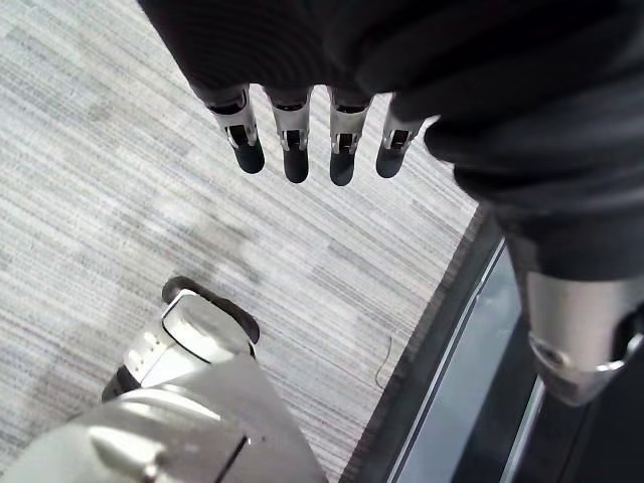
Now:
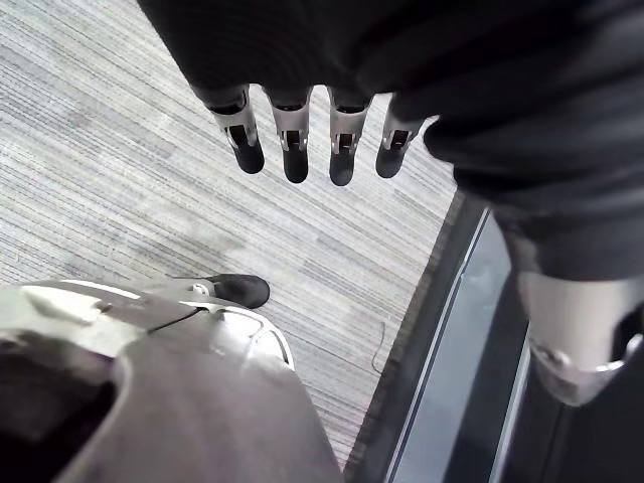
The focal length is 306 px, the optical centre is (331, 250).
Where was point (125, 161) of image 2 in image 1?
[142, 156]
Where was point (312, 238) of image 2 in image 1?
[323, 245]
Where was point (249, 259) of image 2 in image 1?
[257, 261]
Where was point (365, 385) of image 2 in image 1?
[367, 400]
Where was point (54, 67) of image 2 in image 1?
[80, 60]
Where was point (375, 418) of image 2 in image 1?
[375, 434]
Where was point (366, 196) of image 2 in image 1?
[382, 206]
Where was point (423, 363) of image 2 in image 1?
[429, 382]
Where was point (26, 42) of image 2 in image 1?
[54, 34]
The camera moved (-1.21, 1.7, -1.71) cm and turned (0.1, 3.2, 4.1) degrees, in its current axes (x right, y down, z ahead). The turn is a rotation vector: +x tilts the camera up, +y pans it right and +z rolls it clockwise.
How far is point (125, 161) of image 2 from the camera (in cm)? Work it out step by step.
Match in image 1: (142, 156)
Lens distortion: small
With the camera's turn undone = (142, 156) rotated by (-0.1, -3.2, -4.1) degrees = (111, 168)
Disparity in x = 111 − 125 = -14 px
Pixels from centre = 111 − 331 = -220 px
Depth = (focal length × move right − pixels from centre × move ahead) ÷ disparity = (306 × (-1.21) − (-220) × (-1.71)) ÷ (-14) = (-370.26 − 376.2) ÷ (-14) = -746.46 ÷ (-14) = 53.3 cm
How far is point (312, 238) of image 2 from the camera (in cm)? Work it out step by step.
Match in image 1: (323, 245)
Lens distortion: small
With the camera's turn undone = (323, 245) rotated by (-0.1, -3.2, -4.1) degrees = (306, 247)
Disparity in y = 247 − 238 = 9 px, too small to triangulate
Estimated depth ≈ 63.5 cm
